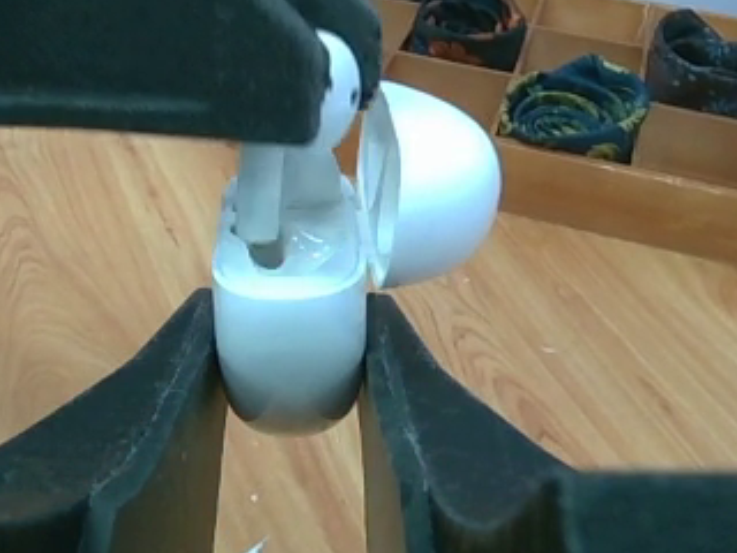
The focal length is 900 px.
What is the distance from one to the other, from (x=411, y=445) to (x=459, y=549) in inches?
1.66

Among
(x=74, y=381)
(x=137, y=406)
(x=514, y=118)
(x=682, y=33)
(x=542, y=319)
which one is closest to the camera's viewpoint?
(x=137, y=406)

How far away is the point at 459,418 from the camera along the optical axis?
0.313 ft

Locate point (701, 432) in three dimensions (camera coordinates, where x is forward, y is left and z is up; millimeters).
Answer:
(443, -159, -74)

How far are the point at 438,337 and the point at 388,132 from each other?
0.361 metres

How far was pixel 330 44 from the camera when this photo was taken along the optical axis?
108 mm

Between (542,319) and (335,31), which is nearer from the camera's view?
(335,31)

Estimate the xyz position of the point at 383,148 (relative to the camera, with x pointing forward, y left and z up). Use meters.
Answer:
(0.121, -0.002, 0.017)

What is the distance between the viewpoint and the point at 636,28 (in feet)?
2.311

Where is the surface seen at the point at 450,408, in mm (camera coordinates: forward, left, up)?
(98, -9, -14)

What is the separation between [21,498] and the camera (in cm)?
6.7

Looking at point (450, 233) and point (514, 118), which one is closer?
point (450, 233)

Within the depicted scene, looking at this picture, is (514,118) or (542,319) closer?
(542,319)

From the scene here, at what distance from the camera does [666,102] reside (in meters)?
0.593

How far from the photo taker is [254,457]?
40.7 cm

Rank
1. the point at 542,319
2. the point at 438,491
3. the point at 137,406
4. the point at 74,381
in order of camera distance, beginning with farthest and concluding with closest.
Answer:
the point at 542,319, the point at 74,381, the point at 137,406, the point at 438,491

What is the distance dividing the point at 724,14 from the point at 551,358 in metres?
0.387

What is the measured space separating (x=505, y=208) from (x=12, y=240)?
0.295m

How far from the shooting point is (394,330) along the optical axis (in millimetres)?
127

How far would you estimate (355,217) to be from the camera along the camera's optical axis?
122mm

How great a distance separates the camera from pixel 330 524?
0.385 m

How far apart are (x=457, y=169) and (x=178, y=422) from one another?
47 mm

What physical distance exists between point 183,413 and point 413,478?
3.1 cm
